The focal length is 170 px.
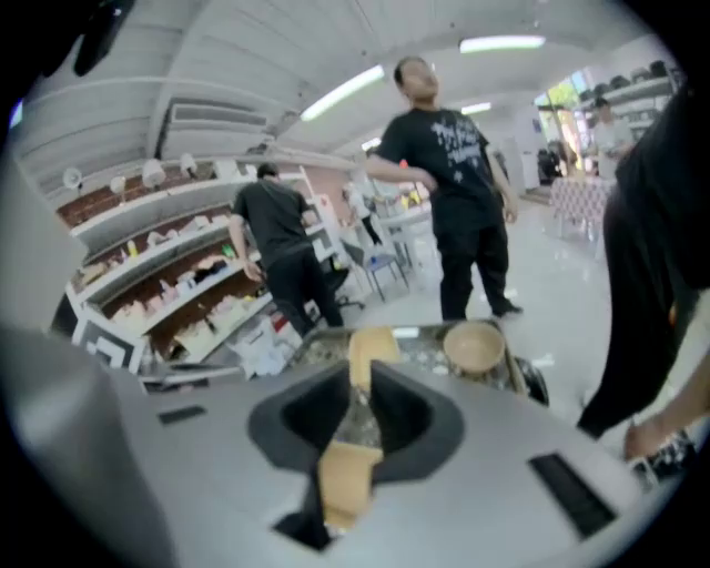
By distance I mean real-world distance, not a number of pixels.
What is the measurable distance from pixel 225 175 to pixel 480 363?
2350 mm

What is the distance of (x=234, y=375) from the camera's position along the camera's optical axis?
0.151 meters

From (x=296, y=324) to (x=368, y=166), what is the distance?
1.072 m

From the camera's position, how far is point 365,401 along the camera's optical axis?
0.319 metres

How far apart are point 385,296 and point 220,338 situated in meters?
1.696

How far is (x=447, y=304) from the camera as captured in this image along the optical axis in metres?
0.860

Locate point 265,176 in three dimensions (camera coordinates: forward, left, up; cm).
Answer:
(105.6, 72.2, 77.7)

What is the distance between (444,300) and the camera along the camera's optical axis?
869 mm

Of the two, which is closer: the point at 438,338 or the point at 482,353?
the point at 482,353

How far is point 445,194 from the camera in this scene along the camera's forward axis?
2.045 ft

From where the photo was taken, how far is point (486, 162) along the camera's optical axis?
1.768ft

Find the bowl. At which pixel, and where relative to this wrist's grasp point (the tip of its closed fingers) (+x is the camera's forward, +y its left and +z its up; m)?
(474, 347), offset (0.198, -0.255, -0.098)

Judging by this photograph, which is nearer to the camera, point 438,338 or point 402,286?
point 438,338

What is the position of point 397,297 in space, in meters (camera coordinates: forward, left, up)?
(1.817, -0.419, -0.216)

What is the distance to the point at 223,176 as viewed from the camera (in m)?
1.295

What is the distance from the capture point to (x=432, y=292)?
1.661 m

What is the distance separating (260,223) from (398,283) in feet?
5.438

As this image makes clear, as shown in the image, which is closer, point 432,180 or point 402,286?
point 432,180
